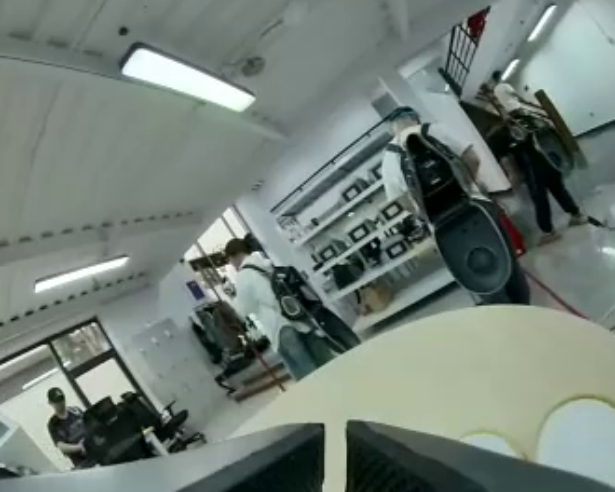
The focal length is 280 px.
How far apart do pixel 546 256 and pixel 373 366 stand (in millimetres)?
2461

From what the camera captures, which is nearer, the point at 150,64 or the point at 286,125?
the point at 150,64

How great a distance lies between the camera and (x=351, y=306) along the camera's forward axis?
3.87 metres

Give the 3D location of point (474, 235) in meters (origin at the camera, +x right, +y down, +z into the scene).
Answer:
(0.846, -0.070, 1.301)

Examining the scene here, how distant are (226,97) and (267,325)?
187.9 cm

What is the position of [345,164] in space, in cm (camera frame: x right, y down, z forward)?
(42.6, -93.4, 319.0)

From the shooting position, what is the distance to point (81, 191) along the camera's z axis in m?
2.39

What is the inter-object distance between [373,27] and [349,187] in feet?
6.20

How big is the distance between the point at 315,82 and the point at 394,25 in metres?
1.17

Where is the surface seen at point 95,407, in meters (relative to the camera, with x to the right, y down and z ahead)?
(-1.533, 1.082, 1.564)

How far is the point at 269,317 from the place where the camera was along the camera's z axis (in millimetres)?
2278

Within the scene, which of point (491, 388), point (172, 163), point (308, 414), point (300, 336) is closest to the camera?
point (491, 388)

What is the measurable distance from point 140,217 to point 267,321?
2.52 metres

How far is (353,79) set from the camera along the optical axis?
3.33 meters

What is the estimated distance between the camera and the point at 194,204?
4.30 meters

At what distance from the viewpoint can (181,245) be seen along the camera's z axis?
16.085 ft

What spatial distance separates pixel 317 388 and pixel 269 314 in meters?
1.61

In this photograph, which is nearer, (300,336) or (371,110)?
(300,336)

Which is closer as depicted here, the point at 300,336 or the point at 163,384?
the point at 300,336

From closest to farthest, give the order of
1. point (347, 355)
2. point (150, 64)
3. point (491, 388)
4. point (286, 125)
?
point (491, 388) < point (347, 355) < point (150, 64) < point (286, 125)

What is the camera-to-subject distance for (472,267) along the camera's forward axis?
4.277 ft

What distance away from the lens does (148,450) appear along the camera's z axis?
1.72m

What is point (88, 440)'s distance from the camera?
1.38 meters
